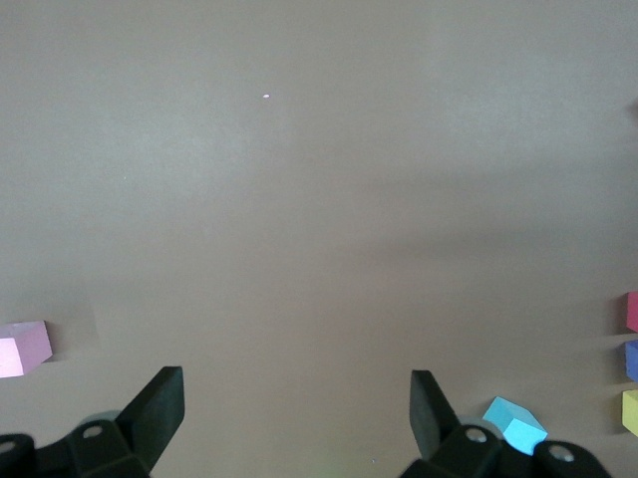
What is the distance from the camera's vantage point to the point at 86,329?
60.2 cm

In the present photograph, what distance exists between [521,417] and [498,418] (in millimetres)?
33

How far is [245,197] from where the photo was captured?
0.563 metres

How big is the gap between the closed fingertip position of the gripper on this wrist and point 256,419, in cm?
53.8

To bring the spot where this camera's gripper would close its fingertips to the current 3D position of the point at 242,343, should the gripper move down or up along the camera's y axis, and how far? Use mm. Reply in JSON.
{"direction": "down", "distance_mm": 96}

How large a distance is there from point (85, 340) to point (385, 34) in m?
0.640

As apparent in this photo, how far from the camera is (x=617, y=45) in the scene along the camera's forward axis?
0.527 meters

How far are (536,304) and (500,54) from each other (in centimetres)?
37.6

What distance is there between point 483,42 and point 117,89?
50.8cm

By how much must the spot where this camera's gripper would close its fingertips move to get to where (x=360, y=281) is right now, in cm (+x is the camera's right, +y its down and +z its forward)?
(6.9, -0.4, 42.8)

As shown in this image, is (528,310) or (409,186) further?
(528,310)

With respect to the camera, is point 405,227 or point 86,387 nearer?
point 405,227

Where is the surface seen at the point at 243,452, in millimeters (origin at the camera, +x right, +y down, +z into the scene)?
(-133, 356, 652)

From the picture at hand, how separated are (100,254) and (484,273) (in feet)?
1.921

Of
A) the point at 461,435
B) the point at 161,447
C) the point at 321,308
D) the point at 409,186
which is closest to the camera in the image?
the point at 461,435

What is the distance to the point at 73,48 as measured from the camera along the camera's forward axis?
0.518 metres

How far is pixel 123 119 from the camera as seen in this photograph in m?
0.538

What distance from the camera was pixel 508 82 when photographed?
535mm

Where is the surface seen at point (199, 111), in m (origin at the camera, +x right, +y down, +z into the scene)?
(-0.171, -0.185, 0.537)

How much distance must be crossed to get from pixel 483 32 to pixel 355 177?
26.1cm

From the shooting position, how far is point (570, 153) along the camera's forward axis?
0.557 meters

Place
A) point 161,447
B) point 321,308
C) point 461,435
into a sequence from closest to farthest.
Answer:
1. point 461,435
2. point 161,447
3. point 321,308

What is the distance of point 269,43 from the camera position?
1.705 feet

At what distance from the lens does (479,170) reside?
56.0cm

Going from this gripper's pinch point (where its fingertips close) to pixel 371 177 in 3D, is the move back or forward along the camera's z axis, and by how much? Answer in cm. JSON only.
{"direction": "forward", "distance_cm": 39.5}

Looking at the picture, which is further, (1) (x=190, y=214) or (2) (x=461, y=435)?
(1) (x=190, y=214)

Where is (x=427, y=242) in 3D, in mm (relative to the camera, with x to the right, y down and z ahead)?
(158, -1, 581)
